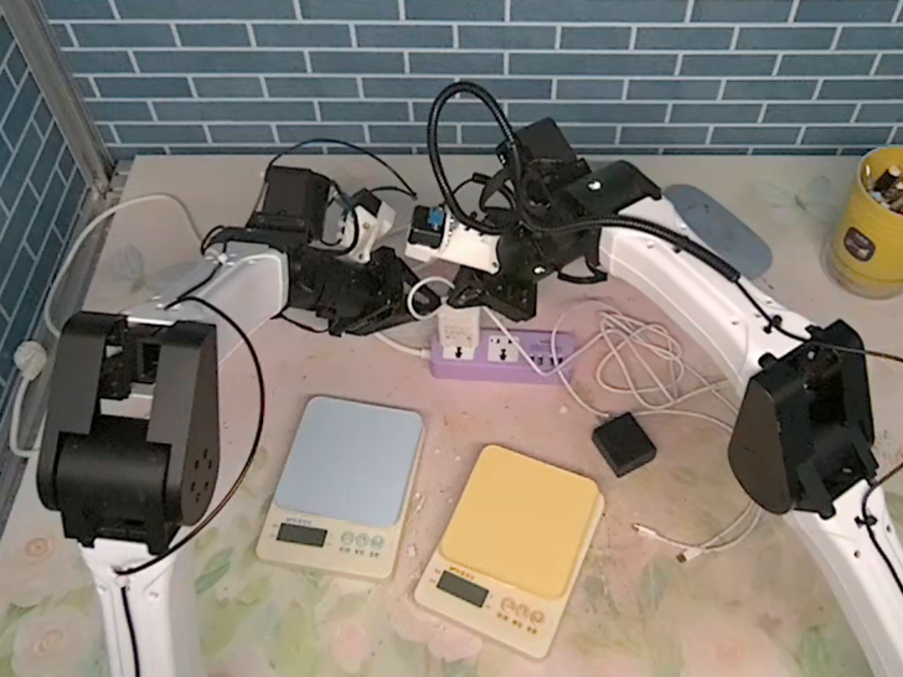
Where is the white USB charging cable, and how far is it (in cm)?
(608, 358), 101.7 cm
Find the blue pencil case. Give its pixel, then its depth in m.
(743, 252), 1.131 m
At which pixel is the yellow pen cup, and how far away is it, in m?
(894, 221), 1.005 m
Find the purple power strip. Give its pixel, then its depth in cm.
(504, 355), 100.8 cm
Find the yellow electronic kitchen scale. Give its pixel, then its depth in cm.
(502, 568), 86.2 cm
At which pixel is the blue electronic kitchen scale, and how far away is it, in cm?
(344, 486), 90.8 cm
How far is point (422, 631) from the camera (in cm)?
85.1
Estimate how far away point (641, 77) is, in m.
1.16
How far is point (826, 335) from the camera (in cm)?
65.0
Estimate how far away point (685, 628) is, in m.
0.86
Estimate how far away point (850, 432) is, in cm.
66.8
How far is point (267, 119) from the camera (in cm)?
122.6
